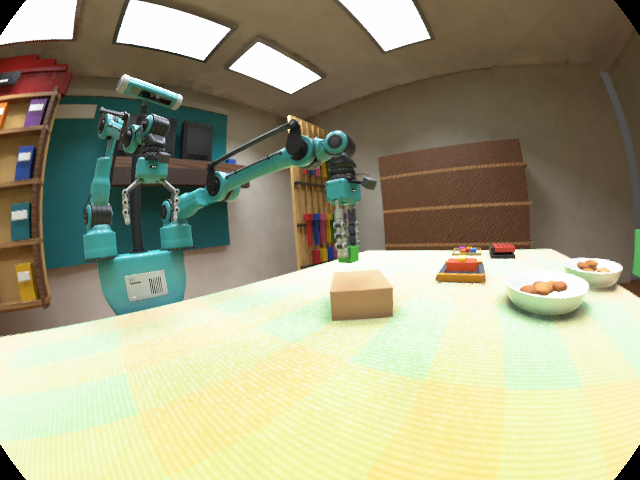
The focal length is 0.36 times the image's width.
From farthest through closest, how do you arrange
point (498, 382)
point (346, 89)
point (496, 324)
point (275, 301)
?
1. point (346, 89)
2. point (275, 301)
3. point (496, 324)
4. point (498, 382)

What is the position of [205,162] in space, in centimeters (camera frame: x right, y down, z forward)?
(-149.5, -101.2, 261.5)

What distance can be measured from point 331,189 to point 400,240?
8.349 ft

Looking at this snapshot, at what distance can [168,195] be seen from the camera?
2.504 metres

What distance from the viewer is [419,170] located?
8.465 ft

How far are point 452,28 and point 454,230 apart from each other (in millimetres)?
2577

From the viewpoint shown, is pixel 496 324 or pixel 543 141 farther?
pixel 543 141

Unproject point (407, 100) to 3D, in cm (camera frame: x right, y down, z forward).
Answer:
(143.6, -228.9, 308.4)

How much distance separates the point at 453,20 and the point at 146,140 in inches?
125.79

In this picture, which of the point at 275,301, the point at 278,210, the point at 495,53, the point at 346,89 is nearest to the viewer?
the point at 275,301

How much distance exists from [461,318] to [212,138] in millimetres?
3638

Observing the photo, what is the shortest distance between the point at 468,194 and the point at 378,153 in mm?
1768

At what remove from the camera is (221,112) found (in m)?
3.021

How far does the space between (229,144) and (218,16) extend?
2100mm

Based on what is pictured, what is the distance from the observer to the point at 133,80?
583 mm

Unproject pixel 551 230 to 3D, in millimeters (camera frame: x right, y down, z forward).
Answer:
(3164, -130, 1979)

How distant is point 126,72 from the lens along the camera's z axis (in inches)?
65.70

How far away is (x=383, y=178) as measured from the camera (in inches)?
114.10

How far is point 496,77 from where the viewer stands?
2088 mm

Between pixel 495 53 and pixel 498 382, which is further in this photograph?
pixel 495 53

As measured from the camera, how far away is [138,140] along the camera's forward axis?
0.438 meters

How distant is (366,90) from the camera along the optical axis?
334.9cm

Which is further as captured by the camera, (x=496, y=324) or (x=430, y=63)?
(x=430, y=63)
